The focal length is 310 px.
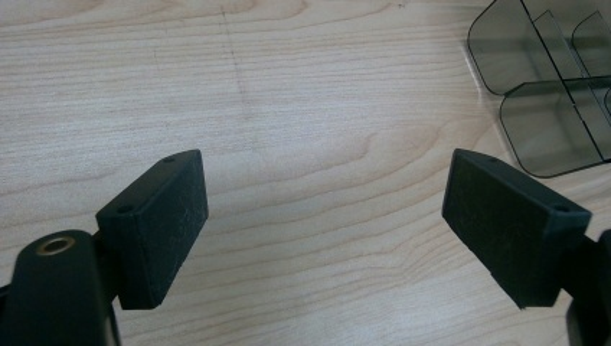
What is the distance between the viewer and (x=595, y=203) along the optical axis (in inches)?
8.78

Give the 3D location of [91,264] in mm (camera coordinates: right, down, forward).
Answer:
(-42, 18, 60)

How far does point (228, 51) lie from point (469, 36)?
176 mm

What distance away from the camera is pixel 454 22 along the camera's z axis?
9.52 inches

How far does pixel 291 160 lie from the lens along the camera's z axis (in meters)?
0.167

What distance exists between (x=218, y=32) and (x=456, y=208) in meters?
0.156

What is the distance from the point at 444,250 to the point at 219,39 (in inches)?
6.89

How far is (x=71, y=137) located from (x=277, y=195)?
9.7 cm

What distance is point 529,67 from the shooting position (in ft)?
0.630

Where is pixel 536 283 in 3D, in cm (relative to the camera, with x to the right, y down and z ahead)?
(5.5, 2.6, 7.4)

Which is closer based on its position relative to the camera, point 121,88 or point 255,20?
point 121,88

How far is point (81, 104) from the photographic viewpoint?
146mm

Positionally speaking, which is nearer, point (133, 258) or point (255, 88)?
point (133, 258)

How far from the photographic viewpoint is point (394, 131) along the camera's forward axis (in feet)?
0.631

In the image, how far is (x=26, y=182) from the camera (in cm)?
13.0

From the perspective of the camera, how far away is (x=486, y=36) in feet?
0.706

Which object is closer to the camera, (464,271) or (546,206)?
(546,206)

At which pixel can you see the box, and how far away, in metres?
[548, 121], 0.189 metres
